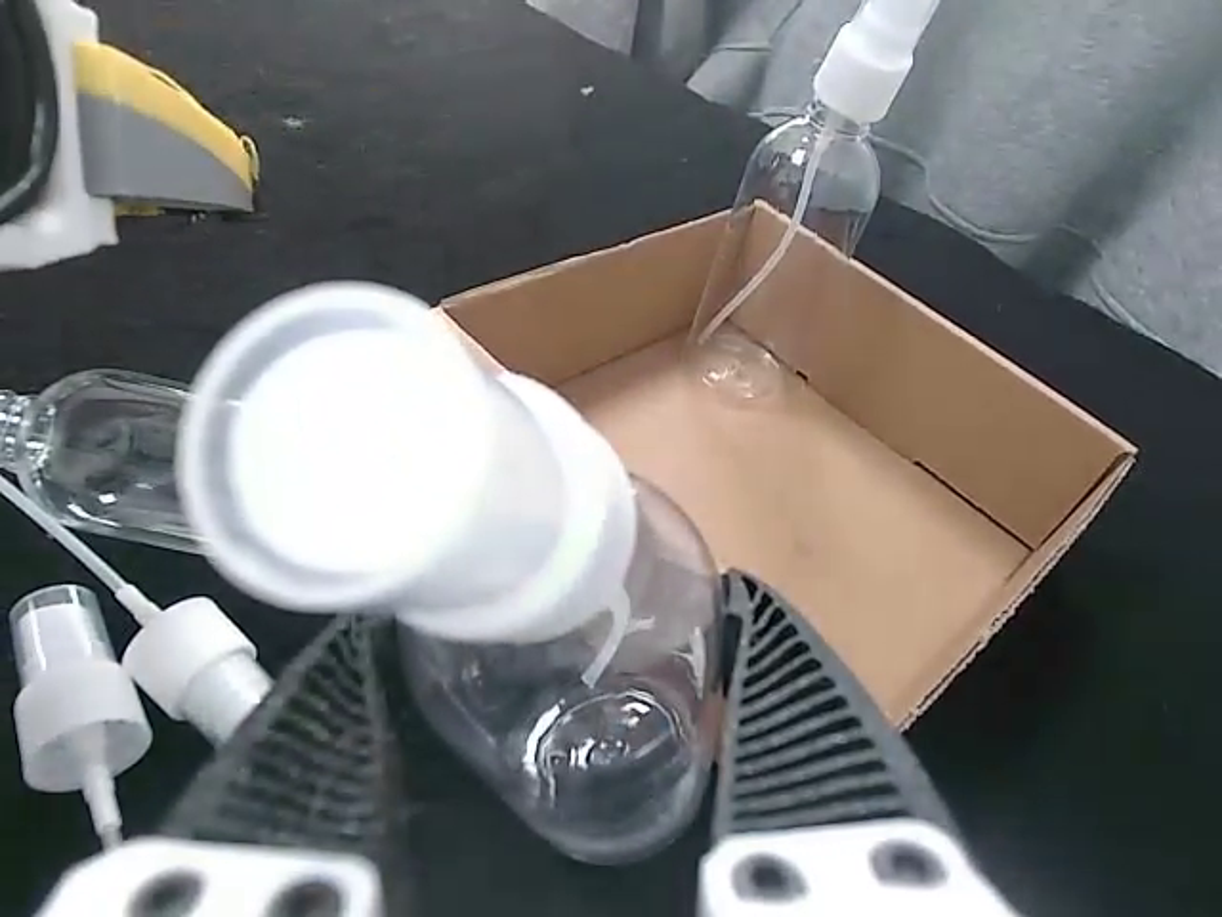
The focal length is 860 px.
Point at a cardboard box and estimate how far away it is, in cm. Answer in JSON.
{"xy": [919, 482], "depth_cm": 31.1}
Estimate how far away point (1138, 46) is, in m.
0.527
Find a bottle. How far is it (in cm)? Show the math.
Location: (86, 447)
Opposite edges: (99, 371), (99, 533)
Size in pixels = 533 - 371 = 162 px
Real size ≈ 4.1 cm
Distance from the camera = focal length · real size / size in pixels = 860 · 4.1 / 162 = 21.8 cm
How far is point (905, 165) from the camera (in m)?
0.640
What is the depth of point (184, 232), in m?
0.330
